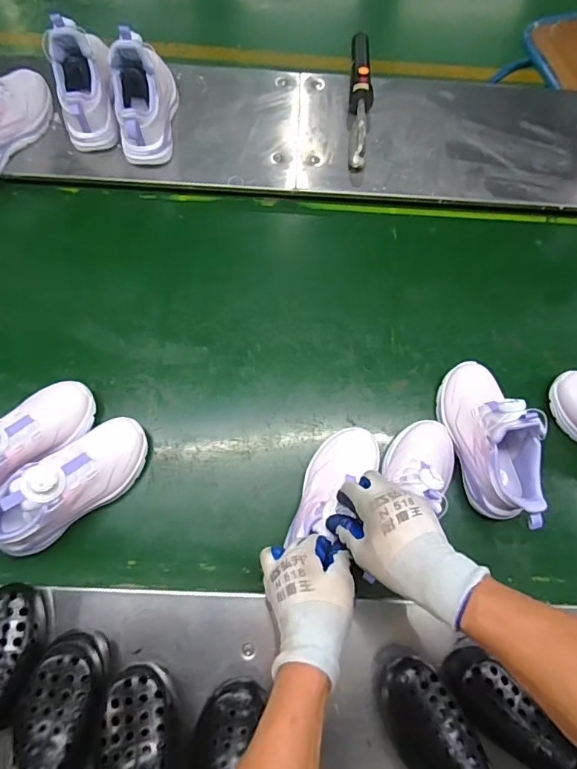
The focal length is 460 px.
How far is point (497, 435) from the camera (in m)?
0.528
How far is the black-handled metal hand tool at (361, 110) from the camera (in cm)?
73.4
